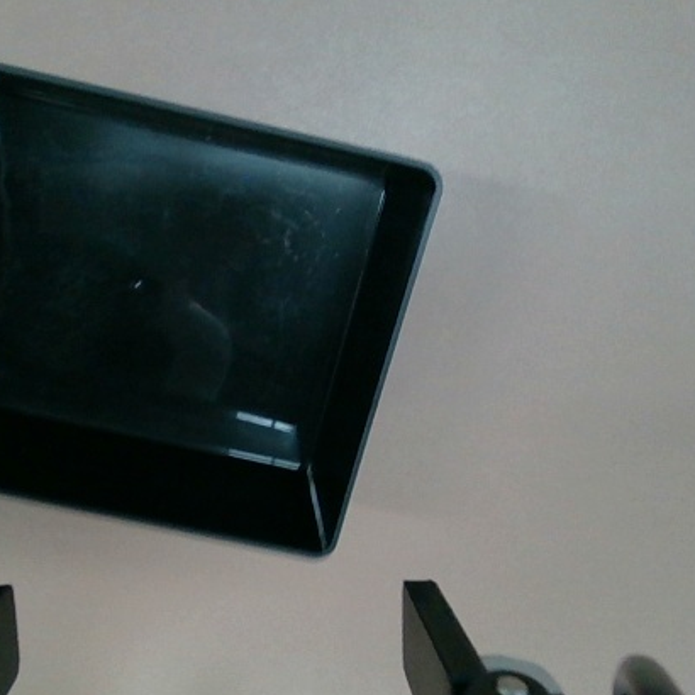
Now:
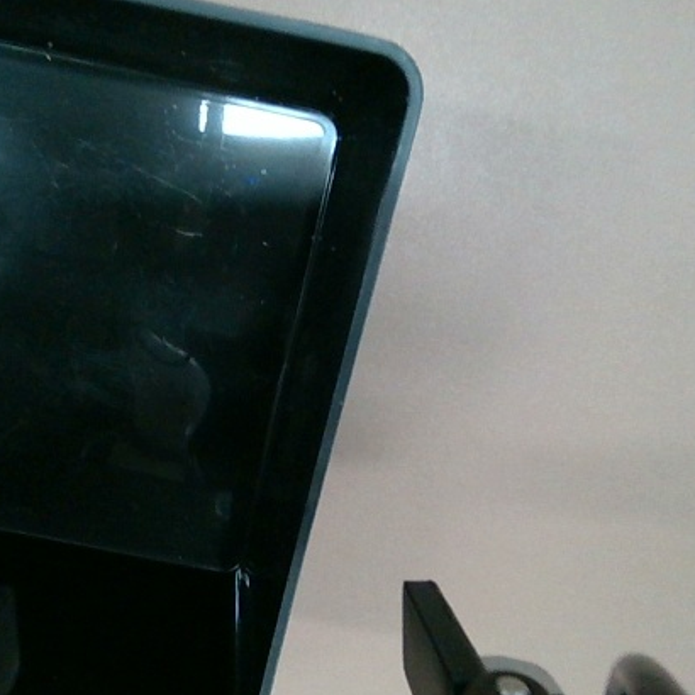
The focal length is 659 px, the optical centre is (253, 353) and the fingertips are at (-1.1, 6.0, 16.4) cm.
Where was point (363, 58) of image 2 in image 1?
[410, 169]
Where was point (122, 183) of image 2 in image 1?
[249, 215]
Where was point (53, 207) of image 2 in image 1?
[204, 229]
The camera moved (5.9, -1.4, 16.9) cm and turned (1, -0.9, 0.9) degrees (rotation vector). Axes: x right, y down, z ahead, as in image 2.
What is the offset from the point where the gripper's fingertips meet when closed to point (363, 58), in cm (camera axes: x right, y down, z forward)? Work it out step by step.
Match in image 1: (410, 169)
Lens distortion: small
Corrected for the turn = (410, 169) rotated by (-1, 0.9, -0.9) degrees = (417, 178)
Parallax in y = 178 - 58 = 120 px
Pixels from centre = 178 - 353 = -175 px
Depth = (focal length × move down - pixels from centre × move ahead) / parallax = (659 × (-1.4) - (-175) × 16.9) / 120 = (-922.6 - (-2957.5)) / 120 = 2034.9 / 120 = 17.0 cm
Right of the camera = (x - centre x) × depth / focal length = (363 - 253) × 17.0 / 659 = 2.8 cm
Down from the camera = (y - centre y) × depth / focal length = (58 - 353) × 17.0 / 659 = -7.6 cm
Offset = (right, down, depth) - fingertips = (2.8, -7.6, 17.0) - (-1.1, 6.0, 16.4) = (3.9, -13.6, 0.6) cm
If I closed now, would that point be between the fingertips? no
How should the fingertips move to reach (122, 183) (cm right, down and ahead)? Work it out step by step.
Match in image 1: (249, 215)
Lens distortion: small
Corrected for the turn = (249, 215) rotated by (-1, 0.9, -0.9) degrees = (257, 227)
Parallax in x = 257 - 122 = 135 px
Pixels from centre = 257 - 253 = 4 px
Depth = (focal length × move right - pixels from centre × move ahead) / parallax = (659 × 5.9 - 4 × 16.9) / 135 = (3888.1 - 67.6) / 135 = 3820.5 / 135 = 28.3 cm
Right of the camera = (x - centre x) × depth / focal length = (122 - 253) × 28.3 / 659 = -5.6 cm
Down from the camera = (y - centre y) × depth / focal length = (183 - 353) × 28.3 / 659 = -7.3 cm
Offset = (right, down, depth) - fingertips = (-5.6, -7.3, 28.3) - (-1.1, 6.0, 16.4) = (-4.5, -13.3, 11.9) cm
If I closed now, would that point be between the fingertips? no
